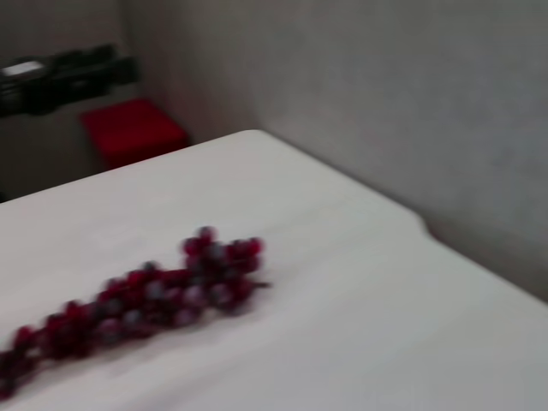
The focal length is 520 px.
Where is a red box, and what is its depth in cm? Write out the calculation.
Position in the image: (132, 128)
Endpoints: (91, 143), (171, 119)
Size in the image = sqrt((171 - 91)^2 + (143 - 119)^2) = 84 px
Real size ≈ 19.4 cm
Depth = focal length * real size / size in the image = 520 * 19.4 / 84 = 120.1 cm
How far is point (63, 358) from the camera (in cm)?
46.3
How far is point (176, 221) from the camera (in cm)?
65.7
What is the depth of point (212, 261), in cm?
48.4
